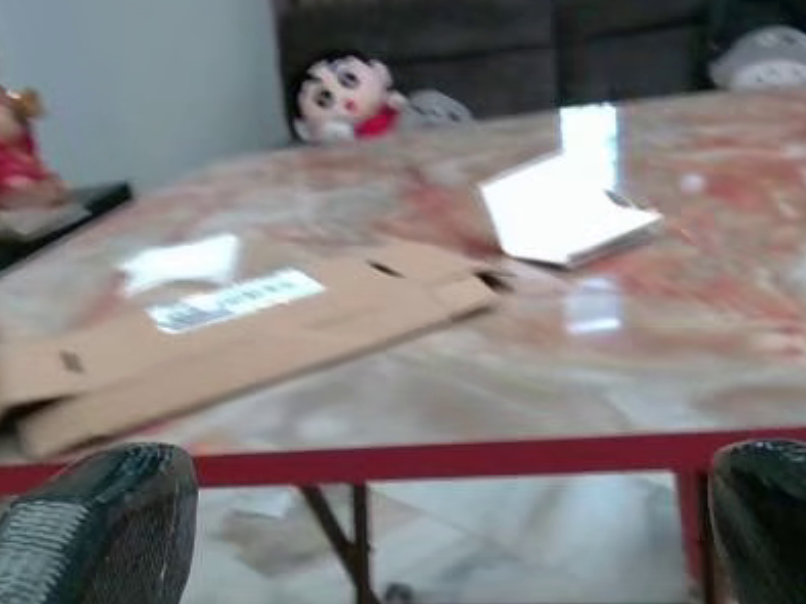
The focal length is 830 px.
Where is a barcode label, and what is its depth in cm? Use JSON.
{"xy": [279, 287], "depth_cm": 53.4}
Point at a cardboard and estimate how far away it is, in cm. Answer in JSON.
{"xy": [166, 359], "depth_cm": 44.7}
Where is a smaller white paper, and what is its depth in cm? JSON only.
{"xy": [553, 209], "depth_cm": 56.0}
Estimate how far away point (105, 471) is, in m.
0.084
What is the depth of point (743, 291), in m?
0.438
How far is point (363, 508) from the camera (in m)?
0.904
